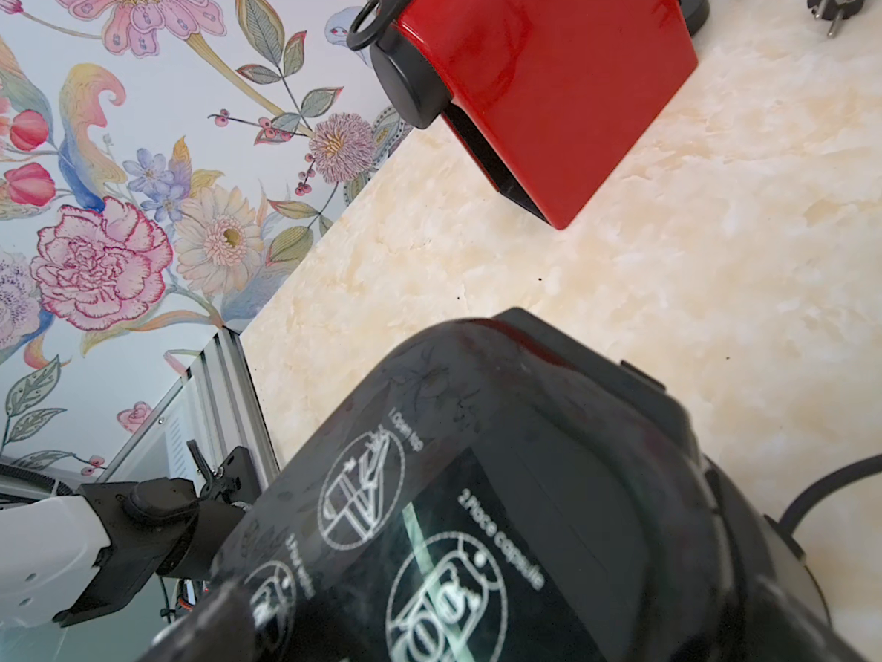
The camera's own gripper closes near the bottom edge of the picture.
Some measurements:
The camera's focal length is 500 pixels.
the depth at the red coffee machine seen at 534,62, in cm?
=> 35.1
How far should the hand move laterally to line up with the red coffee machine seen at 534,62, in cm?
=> right: 2.2
